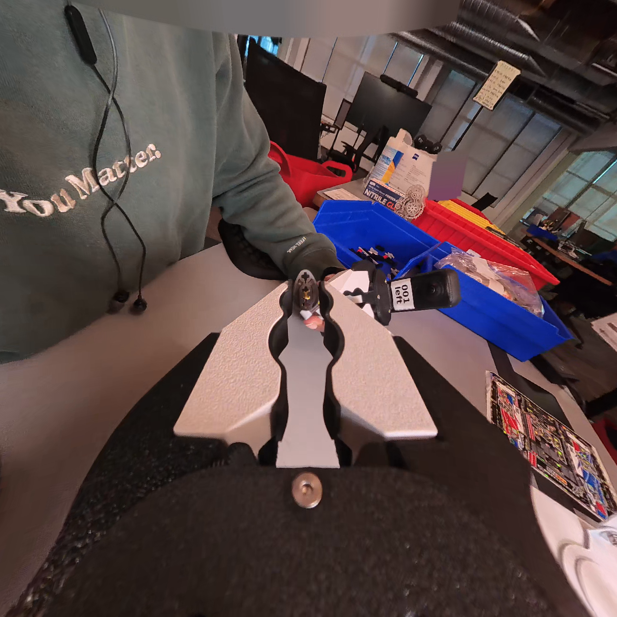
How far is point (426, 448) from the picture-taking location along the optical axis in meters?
0.06

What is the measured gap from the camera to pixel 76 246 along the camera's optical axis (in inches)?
8.26

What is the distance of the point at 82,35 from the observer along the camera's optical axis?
16.7 cm

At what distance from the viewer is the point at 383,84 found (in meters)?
4.59

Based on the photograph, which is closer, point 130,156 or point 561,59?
point 130,156

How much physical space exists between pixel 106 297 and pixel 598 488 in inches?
26.63

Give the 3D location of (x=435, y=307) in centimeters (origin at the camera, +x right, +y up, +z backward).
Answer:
(14.8, 0.1, -30.2)

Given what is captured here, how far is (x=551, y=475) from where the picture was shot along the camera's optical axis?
13.72 inches

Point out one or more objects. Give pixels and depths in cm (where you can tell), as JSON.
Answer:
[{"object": "red bin", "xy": [484, 233]}, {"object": "colourful instruction sheet", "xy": [547, 444], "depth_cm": 39.6}]

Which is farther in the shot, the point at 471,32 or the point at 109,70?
the point at 471,32

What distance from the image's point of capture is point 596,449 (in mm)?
437

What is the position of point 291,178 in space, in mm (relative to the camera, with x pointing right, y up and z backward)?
(-59, 456, -910)

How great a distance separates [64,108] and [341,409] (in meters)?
0.26

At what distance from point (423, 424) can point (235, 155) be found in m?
0.42

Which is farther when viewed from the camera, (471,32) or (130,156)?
(471,32)

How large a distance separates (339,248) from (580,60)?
595.6cm

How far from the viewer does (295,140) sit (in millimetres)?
1210

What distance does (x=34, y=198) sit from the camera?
173mm
